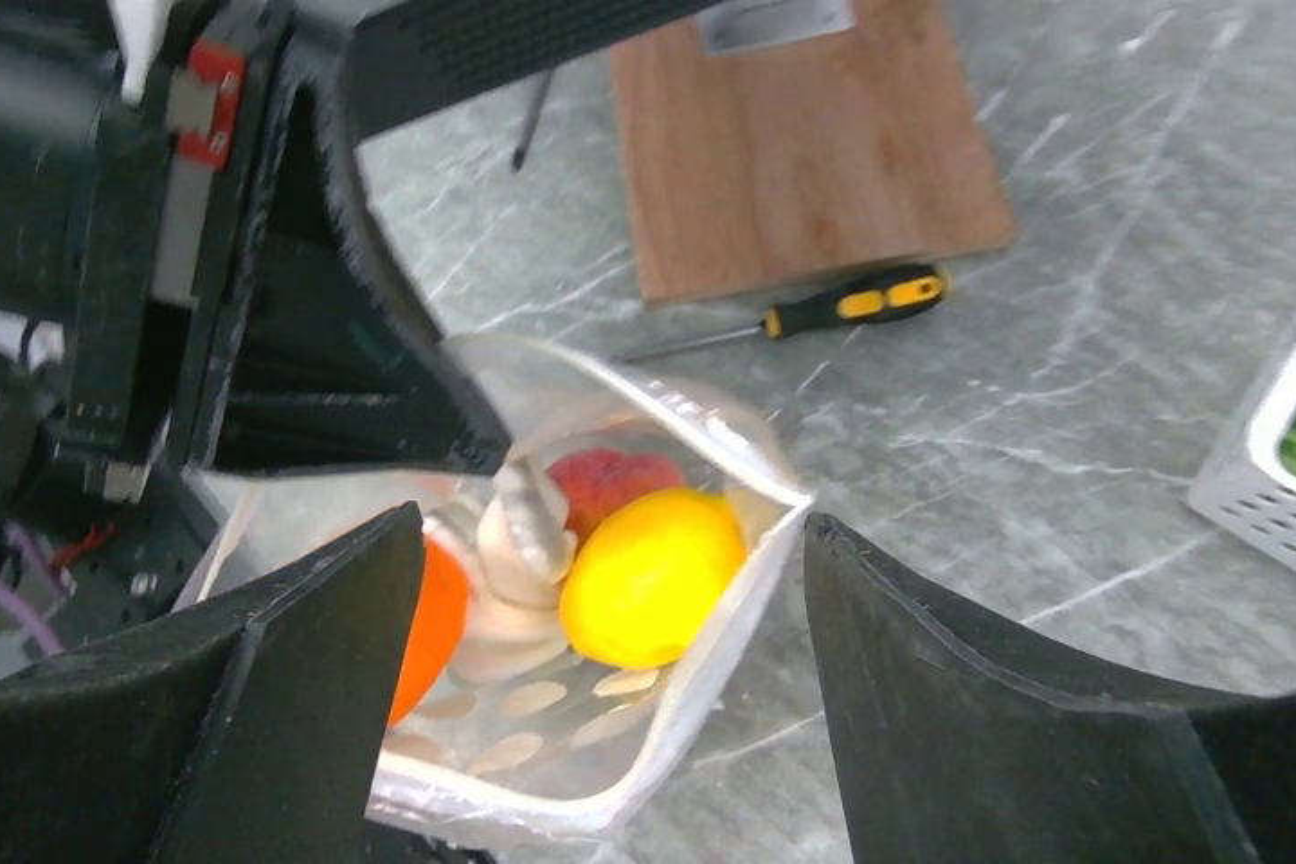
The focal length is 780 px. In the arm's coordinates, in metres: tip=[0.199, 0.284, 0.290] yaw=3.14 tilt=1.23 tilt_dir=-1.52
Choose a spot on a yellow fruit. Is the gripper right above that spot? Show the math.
Yellow fruit: at (665, 553)
Where the gripper would land: (690, 624)
Error right in the picture ~ -0.009 m
Error up in the picture ~ 0.027 m
Picture right, in the arm's axes = (cos(yaw), sin(yaw)) = (cos(3.14), sin(3.14)) = (-1.000, 0.002)
Picture up, in the arm's axes = (-sin(yaw), cos(yaw)) = (-0.002, -1.000)
Move = error right * picture right + error up * picture up = -0.009 * (-1.000, 0.002) + 0.027 * (-0.002, -1.000) = (0.009, -0.027) m
Goal = tip + move = (0.199, 0.284) + (0.009, -0.027) = (0.208, 0.257) m
Distance to move = sqrt(0.009**2 + (-0.027)**2) = 0.028 m
Lined up (within 0.02 m)? 0.028 >= 0.02, so no
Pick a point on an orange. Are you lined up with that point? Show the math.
Orange: at (436, 630)
Where the gripper would land: (690, 624)
Error right in the picture ~ -0.089 m
Error up in the picture ~ -0.005 m
Picture right, in the arm's axes = (cos(yaw), sin(yaw)) = (cos(3.14), sin(3.14)) = (-1.000, 0.002)
Picture up, in the arm's axes = (-sin(yaw), cos(yaw)) = (-0.002, -1.000)
Move = error right * picture right + error up * picture up = -0.089 * (-1.000, 0.002) + (-0.005) * (-0.002, -1.000) = (0.089, 0.005) m
Goal = tip + move = (0.199, 0.284) + (0.089, 0.005) = (0.288, 0.289) m
Distance to move = sqrt(0.089**2 + 0.005**2) = 0.089 m
Lined up (within 0.02 m)? 0.089 >= 0.02, so no
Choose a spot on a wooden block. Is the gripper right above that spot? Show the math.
Wooden block: at (812, 166)
Where the gripper would land: (690, 624)
Error right in the picture ~ 0.074 m
Error up in the picture ~ 0.285 m
Picture right, in the arm's axes = (cos(yaw), sin(yaw)) = (cos(3.14), sin(3.14)) = (-1.000, 0.002)
Picture up, in the arm's axes = (-sin(yaw), cos(yaw)) = (-0.002, -1.000)
Move = error right * picture right + error up * picture up = 0.074 * (-1.000, 0.002) + 0.285 * (-0.002, -1.000) = (-0.075, -0.285) m
Goal = tip + move = (0.199, 0.284) + (-0.075, -0.285) = (0.124, -0.001) m
Distance to move = sqrt((-0.075)**2 + (-0.285)**2) = 0.295 m
Lined up (within 0.02 m)? 0.295 >= 0.02, so no
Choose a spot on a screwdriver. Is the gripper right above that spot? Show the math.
Screwdriver: at (897, 292)
Where the gripper would land: (690, 624)
Error right in the picture ~ 0.112 m
Error up in the picture ~ 0.186 m
Picture right, in the arm's axes = (cos(yaw), sin(yaw)) = (cos(3.14), sin(3.14)) = (-1.000, 0.002)
Picture up, in the arm's axes = (-sin(yaw), cos(yaw)) = (-0.002, -1.000)
Move = error right * picture right + error up * picture up = 0.112 * (-1.000, 0.002) + 0.186 * (-0.002, -1.000) = (-0.112, -0.186) m
Goal = tip + move = (0.199, 0.284) + (-0.112, -0.186) = (0.087, 0.098) m
Distance to move = sqrt((-0.112)**2 + (-0.186)**2) = 0.217 m
Lined up (within 0.02 m)? 0.217 >= 0.02, so no
